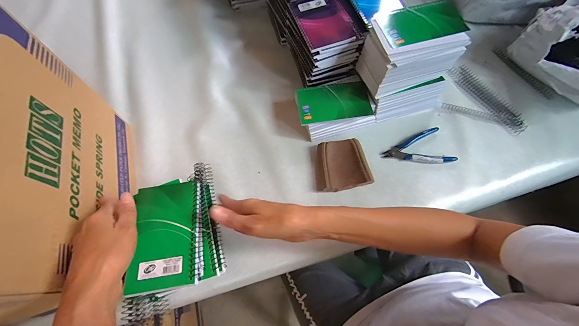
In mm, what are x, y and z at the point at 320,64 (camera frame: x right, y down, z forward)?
(55, -175, 440)

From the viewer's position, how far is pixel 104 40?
0.582 m

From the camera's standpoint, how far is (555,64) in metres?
0.454

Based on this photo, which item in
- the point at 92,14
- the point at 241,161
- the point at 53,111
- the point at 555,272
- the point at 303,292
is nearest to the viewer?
the point at 555,272

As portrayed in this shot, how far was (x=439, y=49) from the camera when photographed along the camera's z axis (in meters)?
0.378

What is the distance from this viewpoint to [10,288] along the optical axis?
0.202 m

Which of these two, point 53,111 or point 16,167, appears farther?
point 53,111

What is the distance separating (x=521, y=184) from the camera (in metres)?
0.440

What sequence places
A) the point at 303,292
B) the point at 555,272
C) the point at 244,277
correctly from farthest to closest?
the point at 303,292
the point at 244,277
the point at 555,272

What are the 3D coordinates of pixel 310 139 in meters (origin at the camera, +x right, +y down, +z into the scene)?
(0.040, -0.045, 0.469)

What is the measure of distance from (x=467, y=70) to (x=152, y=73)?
26.83 inches

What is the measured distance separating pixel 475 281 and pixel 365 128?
1.189ft

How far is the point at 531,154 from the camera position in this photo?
456 millimetres

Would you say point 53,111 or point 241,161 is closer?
point 53,111

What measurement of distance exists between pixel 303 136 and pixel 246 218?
9.19 inches

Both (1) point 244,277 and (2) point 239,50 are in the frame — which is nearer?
(1) point 244,277

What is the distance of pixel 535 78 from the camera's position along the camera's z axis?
51.6 cm

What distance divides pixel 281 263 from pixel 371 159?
0.241 metres

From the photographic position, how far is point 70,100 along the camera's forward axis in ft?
1.112

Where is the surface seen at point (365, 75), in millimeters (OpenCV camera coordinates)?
(138, -159, 448)

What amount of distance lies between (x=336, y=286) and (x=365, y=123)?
364mm

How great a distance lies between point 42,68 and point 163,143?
197mm

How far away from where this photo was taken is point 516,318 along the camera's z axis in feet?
0.765
